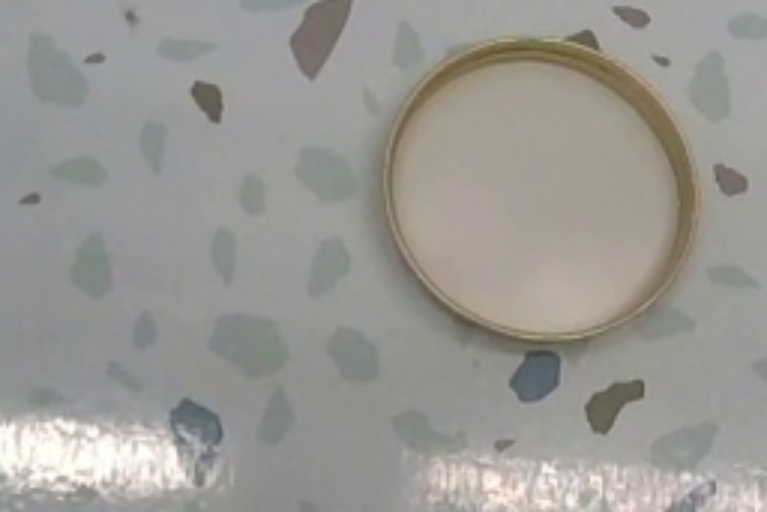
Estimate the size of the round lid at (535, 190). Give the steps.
Real size ≈ 8.6 cm
Edge pixels: (387, 190), (696, 190)
Size in pixels = 696 − 387 = 309 px
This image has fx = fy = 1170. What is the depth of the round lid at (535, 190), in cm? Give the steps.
Depth = focal length × real size / size in pixels = 1170 × 8.6 / 309 = 32.6 cm
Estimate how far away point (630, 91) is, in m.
0.329
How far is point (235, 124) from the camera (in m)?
0.311
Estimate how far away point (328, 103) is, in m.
0.317
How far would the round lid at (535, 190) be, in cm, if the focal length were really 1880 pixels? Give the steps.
Depth = focal length × real size / size in pixels = 1880 × 8.6 / 309 = 52.3 cm
